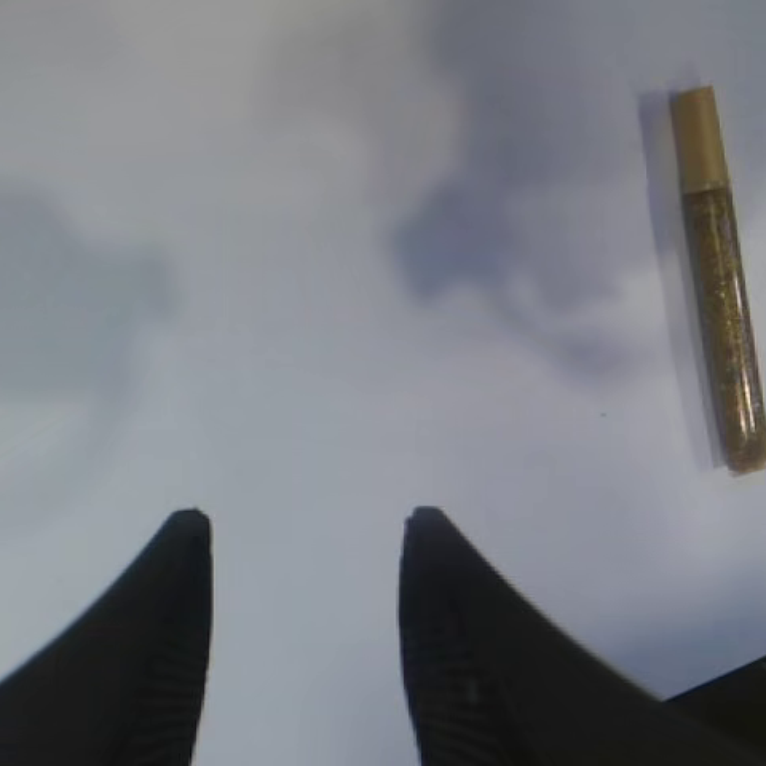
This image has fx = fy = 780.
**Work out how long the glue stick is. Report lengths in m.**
Somewhere around 0.127 m.

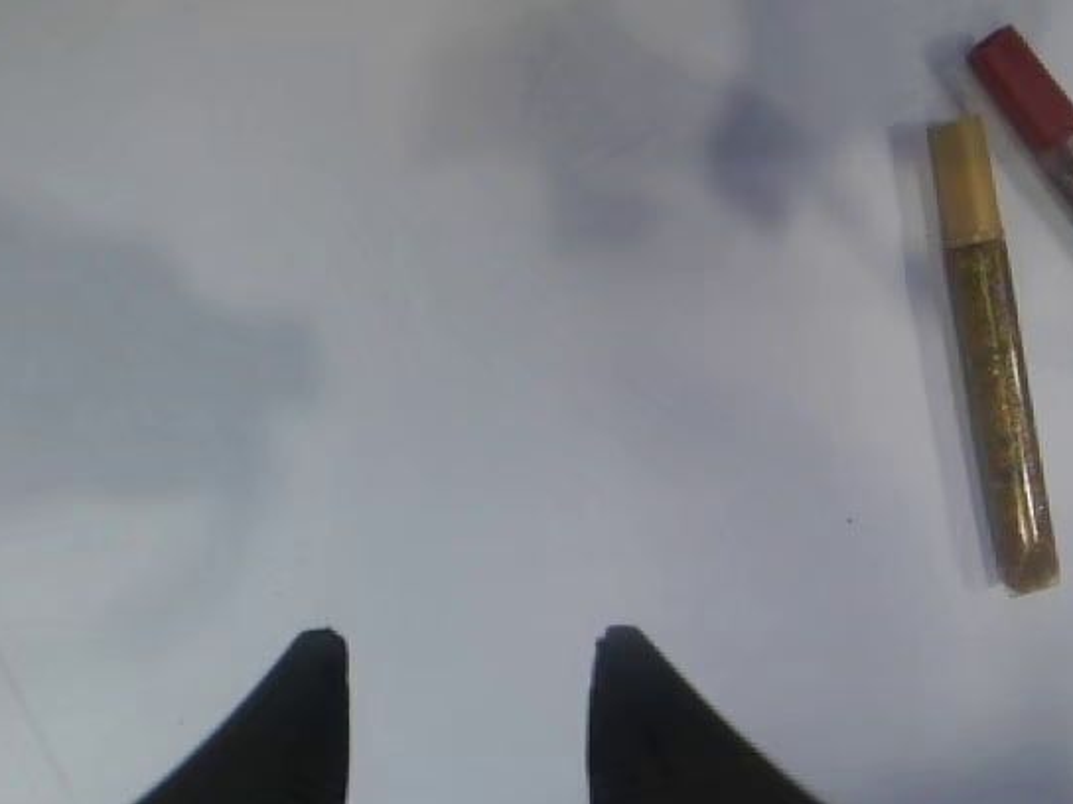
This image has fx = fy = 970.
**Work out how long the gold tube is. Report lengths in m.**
Somewhere around 0.127 m.

